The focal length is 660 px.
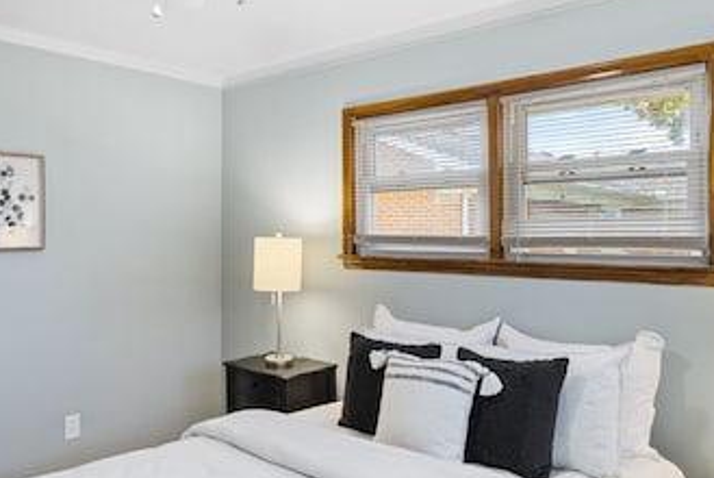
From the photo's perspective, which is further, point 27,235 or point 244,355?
point 244,355

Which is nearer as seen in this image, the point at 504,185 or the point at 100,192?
the point at 504,185

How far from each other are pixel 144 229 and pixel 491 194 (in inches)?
79.9

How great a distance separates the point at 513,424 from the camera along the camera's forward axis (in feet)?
7.37

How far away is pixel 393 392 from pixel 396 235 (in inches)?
46.7

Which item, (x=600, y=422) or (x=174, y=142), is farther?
(x=174, y=142)

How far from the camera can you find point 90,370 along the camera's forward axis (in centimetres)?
359

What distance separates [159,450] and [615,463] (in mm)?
1563

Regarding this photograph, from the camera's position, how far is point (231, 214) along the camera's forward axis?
423cm

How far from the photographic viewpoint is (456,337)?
2875mm

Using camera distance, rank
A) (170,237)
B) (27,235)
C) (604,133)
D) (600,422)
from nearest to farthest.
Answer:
1. (600,422)
2. (604,133)
3. (27,235)
4. (170,237)

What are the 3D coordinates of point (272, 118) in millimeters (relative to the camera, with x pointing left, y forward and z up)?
(523, 4004, 736)

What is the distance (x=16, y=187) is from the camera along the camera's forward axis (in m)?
3.28

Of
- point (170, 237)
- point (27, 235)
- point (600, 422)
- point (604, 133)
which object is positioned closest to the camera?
point (600, 422)

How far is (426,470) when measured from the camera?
2054 millimetres

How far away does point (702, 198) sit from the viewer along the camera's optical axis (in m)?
2.55

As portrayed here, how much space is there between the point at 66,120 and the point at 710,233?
309 centimetres

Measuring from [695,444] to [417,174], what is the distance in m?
1.67

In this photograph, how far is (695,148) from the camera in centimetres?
256

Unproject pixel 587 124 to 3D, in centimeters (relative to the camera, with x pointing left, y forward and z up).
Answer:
(-96, 284, 48)

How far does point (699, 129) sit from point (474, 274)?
3.62 feet

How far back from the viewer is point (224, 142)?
429 cm

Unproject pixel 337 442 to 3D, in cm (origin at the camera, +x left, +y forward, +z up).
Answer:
(7, 230, -70)
